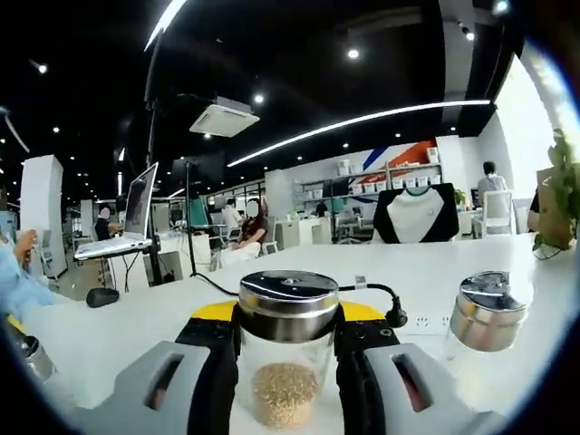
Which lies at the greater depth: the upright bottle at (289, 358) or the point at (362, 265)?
The farther one is the point at (362, 265).
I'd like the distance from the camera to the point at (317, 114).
About 349.8 centimeters from the camera.
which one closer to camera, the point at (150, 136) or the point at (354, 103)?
It looks like the point at (150, 136) is nearer.
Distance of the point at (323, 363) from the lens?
The camera is 8.8 centimeters from the point at (323, 363).
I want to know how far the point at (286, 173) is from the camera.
553.4 centimeters.
